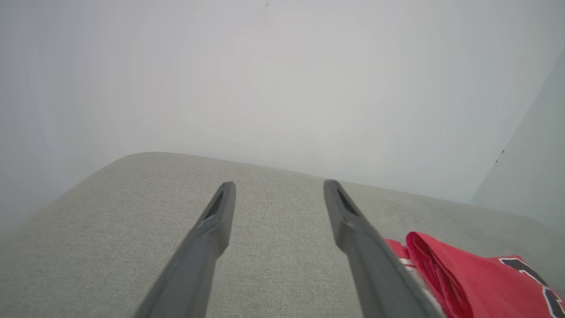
Input: How far does pixel x=491, y=78 sit from pixel x=259, y=31, in cm? Leave out the unit.
Output: 64.3
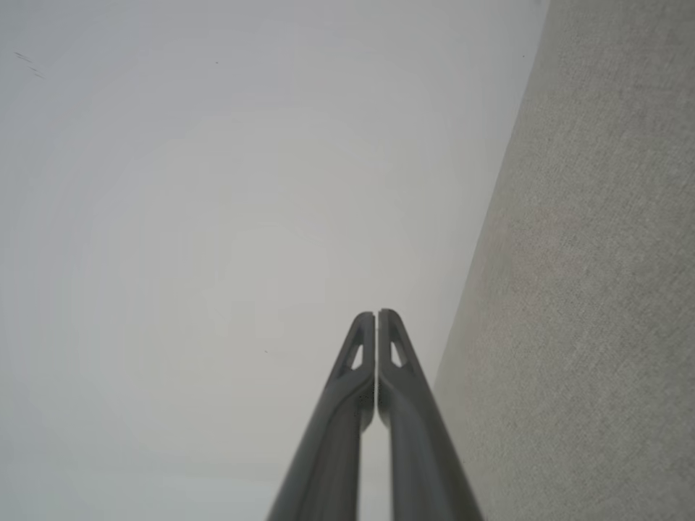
Input: How far does pixel x=156, y=114 sit from pixel x=436, y=297, in cm? Leave out the unit.
Output: 55.3
